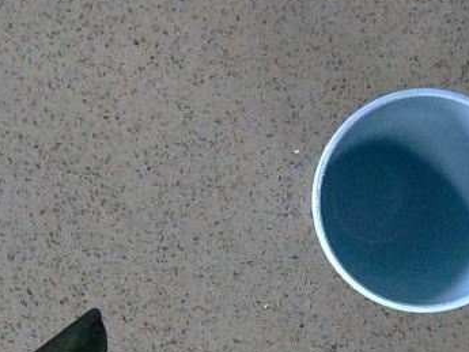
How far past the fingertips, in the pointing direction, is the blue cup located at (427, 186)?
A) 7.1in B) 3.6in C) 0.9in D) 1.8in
A) 7.1in
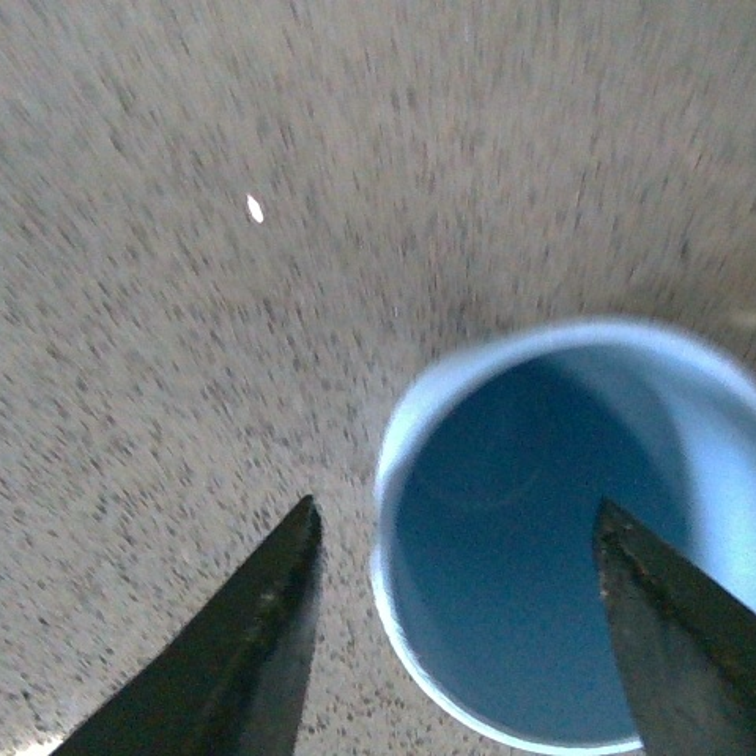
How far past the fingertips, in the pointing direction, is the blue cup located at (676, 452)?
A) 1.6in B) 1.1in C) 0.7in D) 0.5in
B) 1.1in
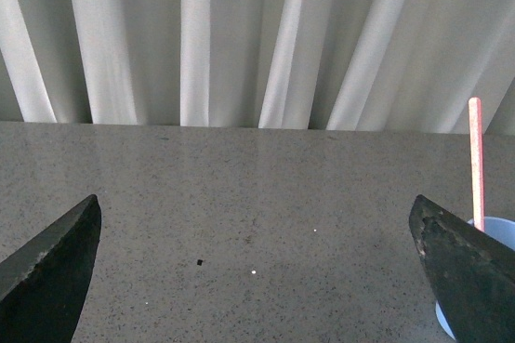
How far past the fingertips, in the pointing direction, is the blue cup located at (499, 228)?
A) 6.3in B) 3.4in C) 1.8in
A) 6.3in
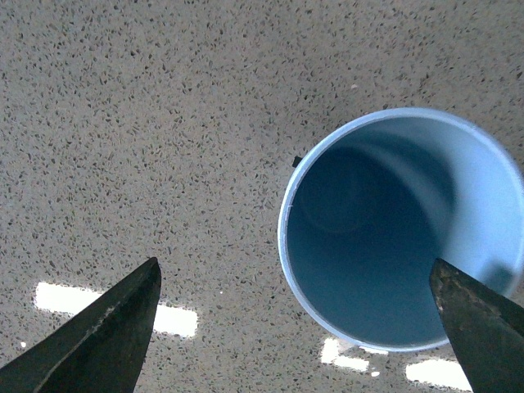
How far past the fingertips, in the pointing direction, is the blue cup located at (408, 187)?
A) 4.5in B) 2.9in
B) 2.9in
